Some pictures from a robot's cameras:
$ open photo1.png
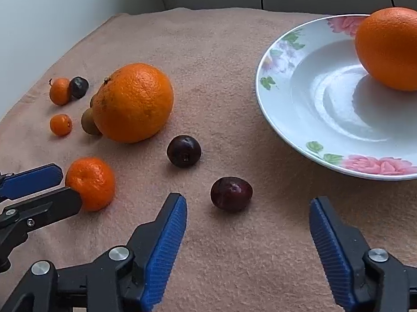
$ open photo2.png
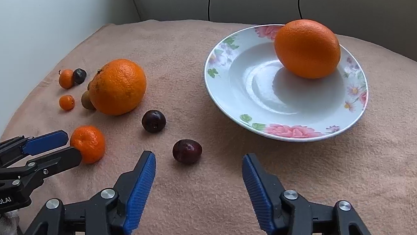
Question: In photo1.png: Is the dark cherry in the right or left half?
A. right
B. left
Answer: B. left

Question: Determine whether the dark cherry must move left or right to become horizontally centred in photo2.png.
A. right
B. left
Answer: A. right

